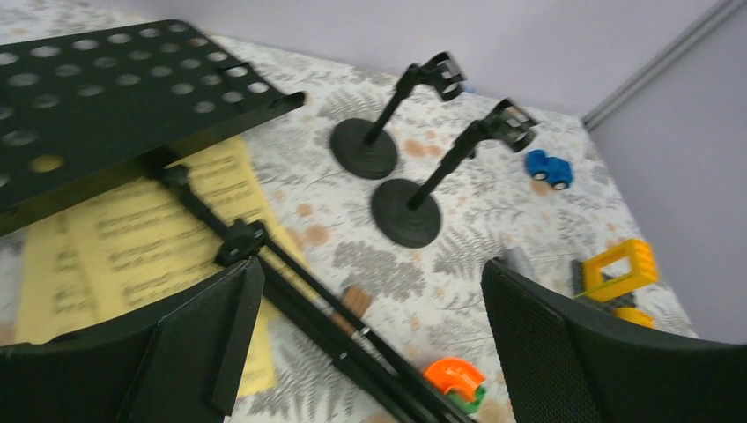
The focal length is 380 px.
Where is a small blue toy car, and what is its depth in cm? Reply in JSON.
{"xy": [548, 169], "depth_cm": 71.2}
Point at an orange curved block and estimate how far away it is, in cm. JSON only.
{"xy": [452, 374], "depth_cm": 42.5}
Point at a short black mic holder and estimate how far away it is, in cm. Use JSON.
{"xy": [405, 211], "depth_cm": 53.8}
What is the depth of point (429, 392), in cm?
35.9
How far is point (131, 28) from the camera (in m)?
0.519
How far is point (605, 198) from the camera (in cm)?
78.7
